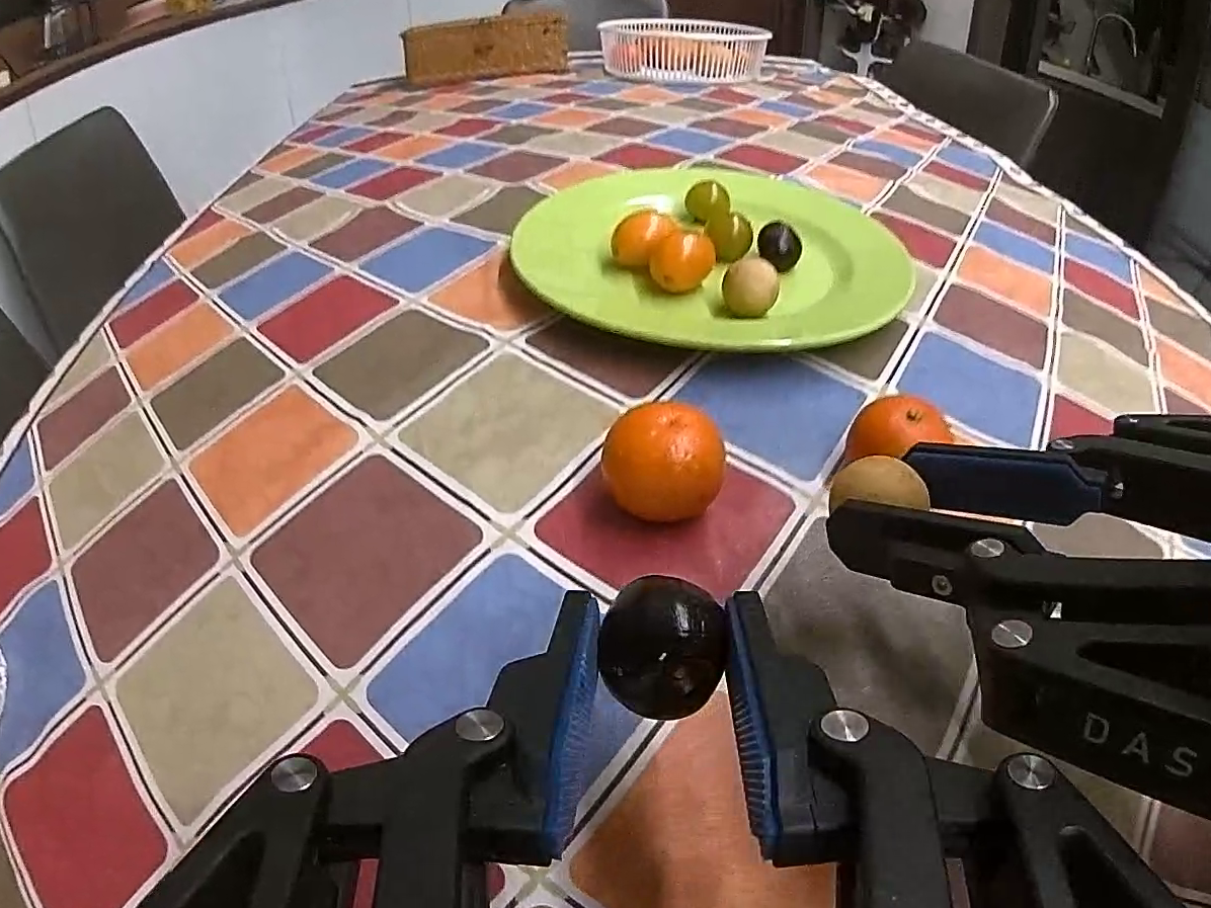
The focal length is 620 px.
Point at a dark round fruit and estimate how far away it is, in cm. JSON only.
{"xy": [664, 633], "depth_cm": 11.0}
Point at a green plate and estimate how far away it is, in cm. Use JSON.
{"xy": [850, 281], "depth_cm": 30.9}
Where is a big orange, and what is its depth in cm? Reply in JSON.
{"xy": [895, 423], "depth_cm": 19.9}
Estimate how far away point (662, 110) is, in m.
0.609
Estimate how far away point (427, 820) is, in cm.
6.0
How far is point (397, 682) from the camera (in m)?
0.157
